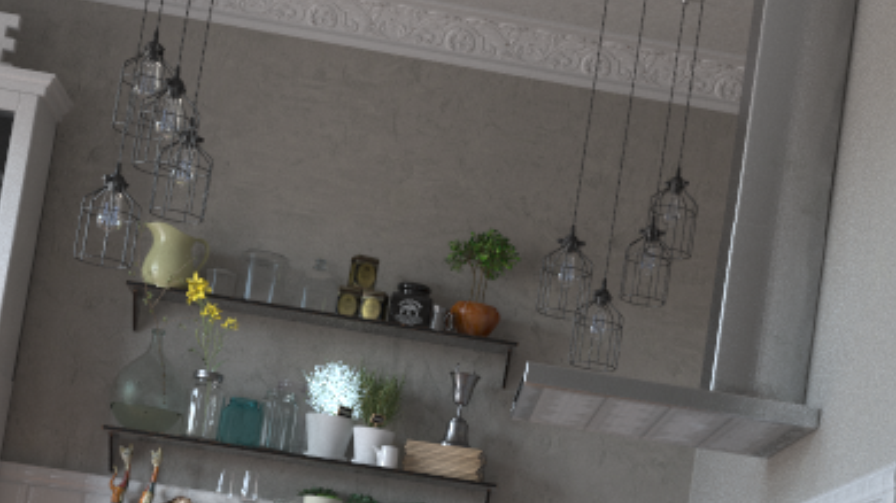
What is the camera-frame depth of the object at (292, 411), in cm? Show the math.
Opposite edges: (295, 377), (290, 453)
Actual span across the view ≈ 26.1 cm
Apparent span = sqrt((295 - 290)^2 + (453 - 377)^2) = 76 px
Focal length ≈ 2030 px
Depth = focal length * actual span / apparent span = 2030 * 26.1 / 76 = 697.1 cm
